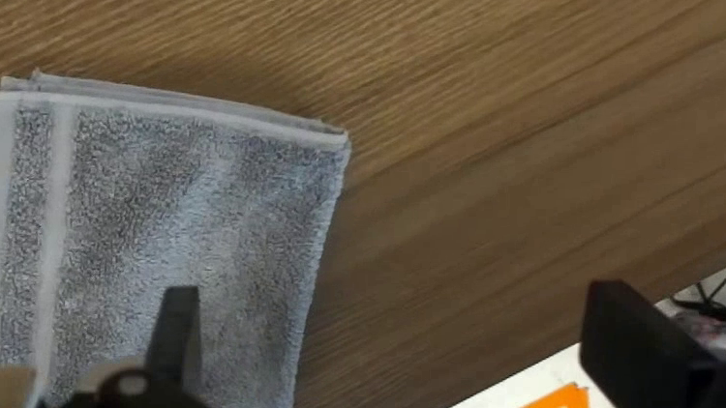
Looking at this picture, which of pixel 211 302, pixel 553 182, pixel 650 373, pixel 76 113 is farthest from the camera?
pixel 553 182

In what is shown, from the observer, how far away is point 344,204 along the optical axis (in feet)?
1.232

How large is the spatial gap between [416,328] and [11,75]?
25.3cm

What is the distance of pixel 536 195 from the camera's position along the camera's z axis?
1.340 ft

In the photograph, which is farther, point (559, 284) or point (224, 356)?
point (559, 284)

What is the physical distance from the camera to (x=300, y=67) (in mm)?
347

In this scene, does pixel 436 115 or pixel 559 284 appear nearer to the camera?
pixel 436 115

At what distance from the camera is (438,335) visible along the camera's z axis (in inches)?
16.51

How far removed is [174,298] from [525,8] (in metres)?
0.285

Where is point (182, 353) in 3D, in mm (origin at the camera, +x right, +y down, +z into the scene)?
(-32, 26, 121)

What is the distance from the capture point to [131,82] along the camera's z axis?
32.6 cm

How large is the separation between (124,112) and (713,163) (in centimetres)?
33.2

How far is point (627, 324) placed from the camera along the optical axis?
14.9 centimetres

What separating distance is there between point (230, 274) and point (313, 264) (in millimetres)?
41

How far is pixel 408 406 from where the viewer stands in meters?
0.430

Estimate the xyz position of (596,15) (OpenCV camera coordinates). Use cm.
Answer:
(11.8, -9.6, 38.5)

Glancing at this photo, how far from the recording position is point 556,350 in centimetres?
44.7

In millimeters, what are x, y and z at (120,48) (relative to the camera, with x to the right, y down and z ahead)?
(-112, -72, 320)

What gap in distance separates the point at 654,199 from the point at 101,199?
1.016 ft

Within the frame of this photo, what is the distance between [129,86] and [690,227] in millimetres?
333

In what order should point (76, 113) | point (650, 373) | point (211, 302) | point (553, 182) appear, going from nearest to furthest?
point (650, 373) < point (76, 113) < point (211, 302) < point (553, 182)

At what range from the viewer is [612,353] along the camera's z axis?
0.511 ft
